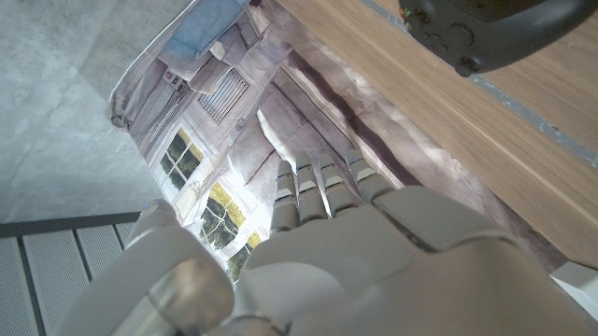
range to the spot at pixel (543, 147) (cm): 26.6
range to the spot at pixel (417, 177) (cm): 54.4
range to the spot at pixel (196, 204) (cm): 75.3
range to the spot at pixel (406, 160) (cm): 54.9
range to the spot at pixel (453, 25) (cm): 18.4
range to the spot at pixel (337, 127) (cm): 58.7
